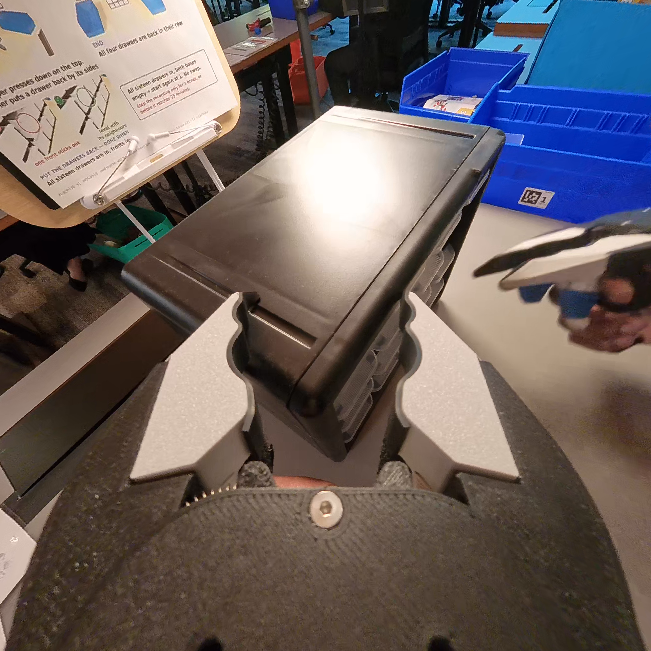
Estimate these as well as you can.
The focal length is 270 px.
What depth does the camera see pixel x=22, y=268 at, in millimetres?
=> 1849
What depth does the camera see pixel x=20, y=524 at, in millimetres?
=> 294
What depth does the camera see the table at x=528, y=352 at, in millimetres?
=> 337
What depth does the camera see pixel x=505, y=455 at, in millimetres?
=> 63
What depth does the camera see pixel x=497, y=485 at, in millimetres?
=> 58
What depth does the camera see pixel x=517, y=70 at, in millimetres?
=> 684
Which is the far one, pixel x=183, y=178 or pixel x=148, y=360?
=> pixel x=183, y=178
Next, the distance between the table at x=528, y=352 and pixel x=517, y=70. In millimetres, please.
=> 792
